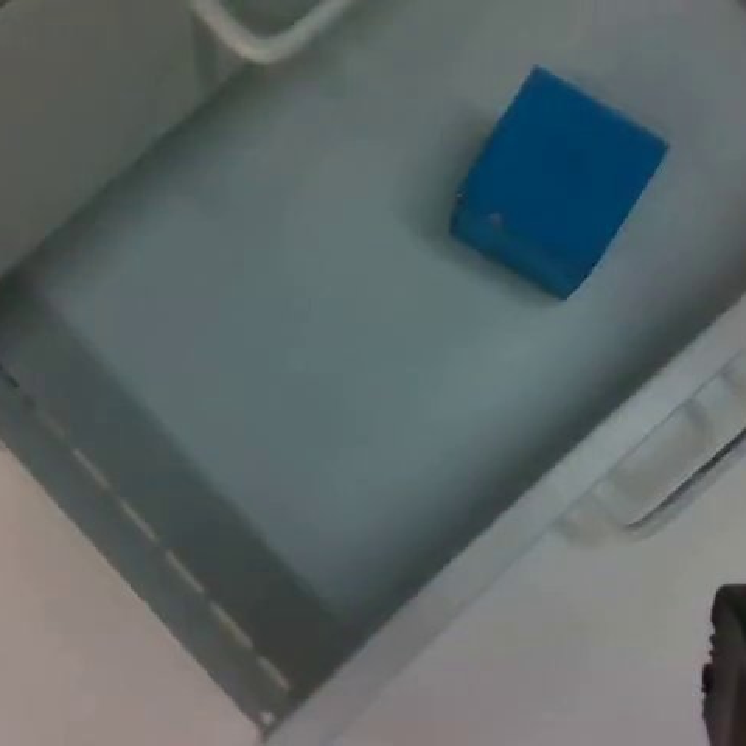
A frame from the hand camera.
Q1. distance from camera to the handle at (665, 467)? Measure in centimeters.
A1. Roughly 33.9cm from the viewpoint.

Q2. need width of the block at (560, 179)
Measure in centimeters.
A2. About 5.0cm across.

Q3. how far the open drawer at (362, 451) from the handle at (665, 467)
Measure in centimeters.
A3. It comes to 10.8cm.

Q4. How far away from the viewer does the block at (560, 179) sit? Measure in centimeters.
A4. It's about 30.5cm away.

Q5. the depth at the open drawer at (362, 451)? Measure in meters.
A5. 0.341m or so.

